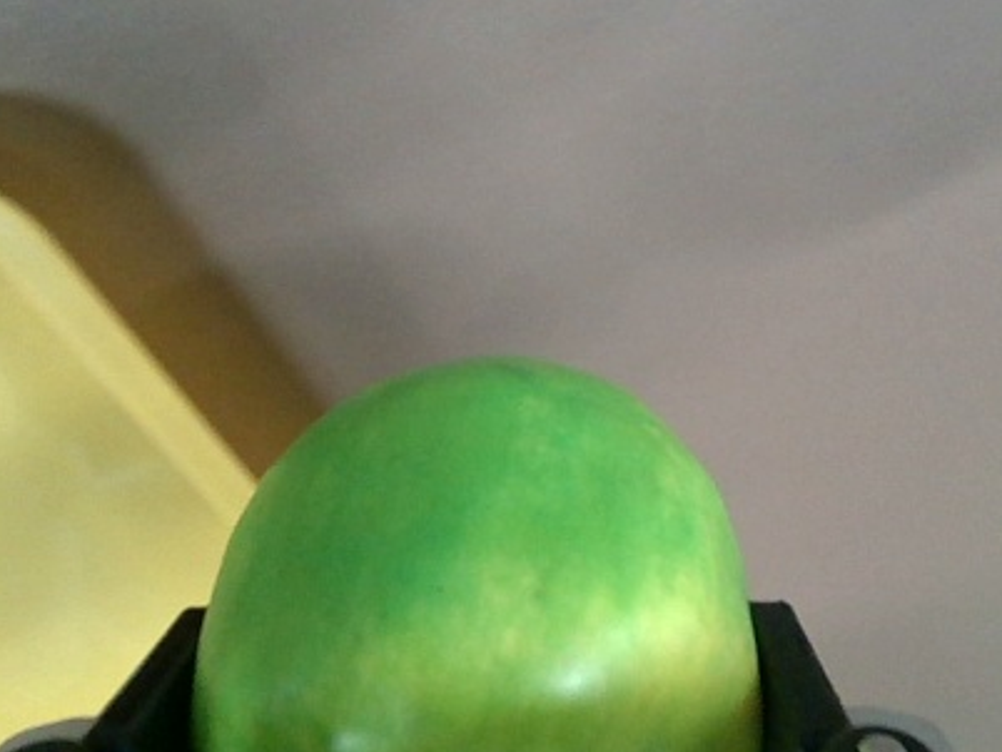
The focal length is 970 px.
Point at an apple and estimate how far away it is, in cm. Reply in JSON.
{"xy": [474, 621], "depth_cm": 11.4}
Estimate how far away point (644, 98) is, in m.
0.261
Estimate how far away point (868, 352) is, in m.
0.314
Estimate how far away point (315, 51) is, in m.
0.246
